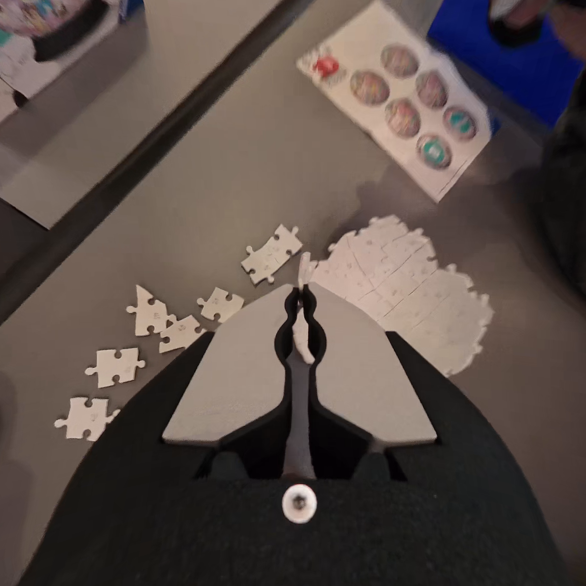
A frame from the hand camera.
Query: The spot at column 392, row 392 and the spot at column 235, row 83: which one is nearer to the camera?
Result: The spot at column 392, row 392.
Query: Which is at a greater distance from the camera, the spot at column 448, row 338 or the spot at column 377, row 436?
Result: The spot at column 448, row 338.
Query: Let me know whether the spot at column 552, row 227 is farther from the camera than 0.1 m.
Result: Yes.
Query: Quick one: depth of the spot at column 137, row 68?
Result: Around 0.281 m.
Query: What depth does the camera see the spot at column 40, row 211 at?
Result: Around 0.240 m.
